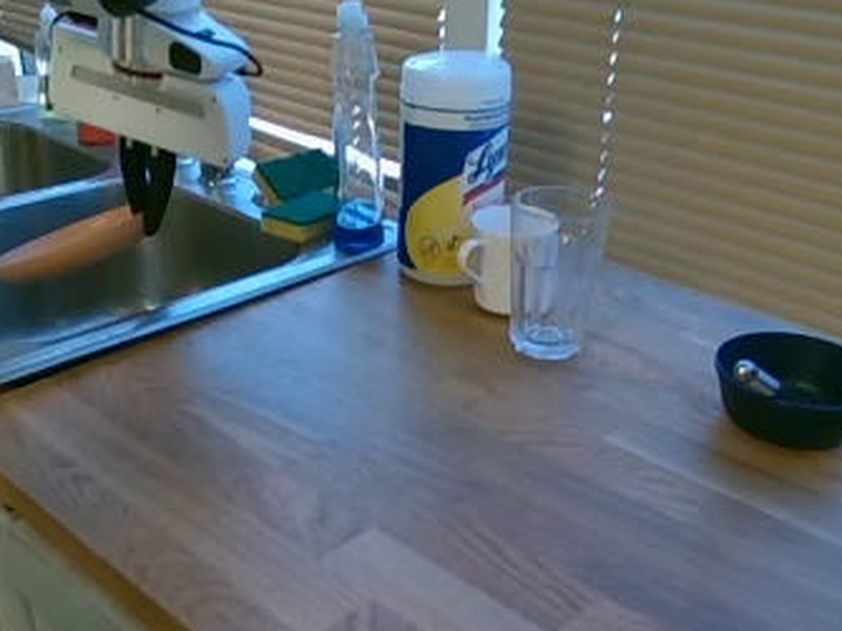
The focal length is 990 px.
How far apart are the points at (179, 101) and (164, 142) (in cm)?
4.2
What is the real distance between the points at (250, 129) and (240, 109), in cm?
2.7
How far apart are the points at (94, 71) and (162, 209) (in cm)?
13.8
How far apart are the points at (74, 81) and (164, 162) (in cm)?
10.7
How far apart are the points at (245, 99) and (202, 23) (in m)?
0.071
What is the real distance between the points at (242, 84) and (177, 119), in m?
0.067
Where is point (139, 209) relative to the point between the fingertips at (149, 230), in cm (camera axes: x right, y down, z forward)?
-0.5, -1.5, -2.1
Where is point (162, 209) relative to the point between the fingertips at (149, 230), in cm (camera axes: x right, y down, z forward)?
1.5, -1.7, -1.4
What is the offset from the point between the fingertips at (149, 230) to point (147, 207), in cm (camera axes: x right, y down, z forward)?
0.4, -1.6, -2.6
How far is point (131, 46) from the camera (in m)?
0.833
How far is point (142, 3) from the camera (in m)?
0.747
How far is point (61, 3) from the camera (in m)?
0.751
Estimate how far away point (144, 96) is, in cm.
88.4
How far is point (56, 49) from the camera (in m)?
0.896
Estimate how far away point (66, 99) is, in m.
0.919
